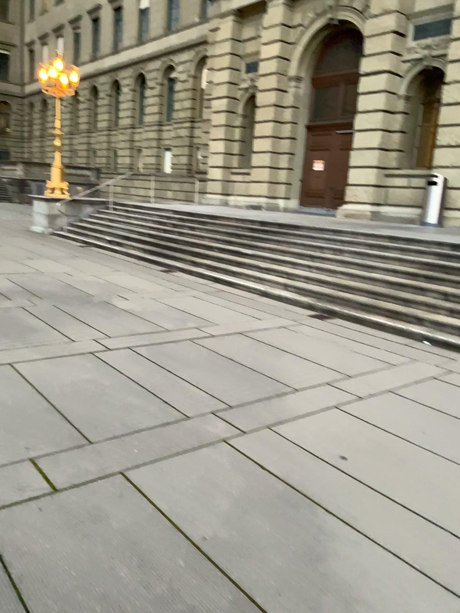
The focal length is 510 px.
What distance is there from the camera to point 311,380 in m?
4.72

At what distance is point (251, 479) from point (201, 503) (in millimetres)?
392

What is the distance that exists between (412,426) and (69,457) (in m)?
2.51

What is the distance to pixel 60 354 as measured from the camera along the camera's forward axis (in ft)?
15.6

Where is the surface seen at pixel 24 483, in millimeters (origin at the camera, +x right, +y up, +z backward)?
(-1089, -977, -2701)

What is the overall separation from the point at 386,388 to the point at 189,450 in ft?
7.39

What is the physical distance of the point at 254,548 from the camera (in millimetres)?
2348

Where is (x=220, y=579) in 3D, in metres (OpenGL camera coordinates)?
(-0.04, -1.17, -2.13)

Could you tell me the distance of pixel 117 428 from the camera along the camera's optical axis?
3.42 m

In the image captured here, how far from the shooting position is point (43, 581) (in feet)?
6.65

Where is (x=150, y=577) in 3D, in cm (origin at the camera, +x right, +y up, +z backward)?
(-32, -115, -211)

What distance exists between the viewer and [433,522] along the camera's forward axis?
2.69 metres

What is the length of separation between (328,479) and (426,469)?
2.34 ft

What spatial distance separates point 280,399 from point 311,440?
71 centimetres

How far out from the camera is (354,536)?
250cm

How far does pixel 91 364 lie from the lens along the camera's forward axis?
4613mm

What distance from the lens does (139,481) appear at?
2811 millimetres
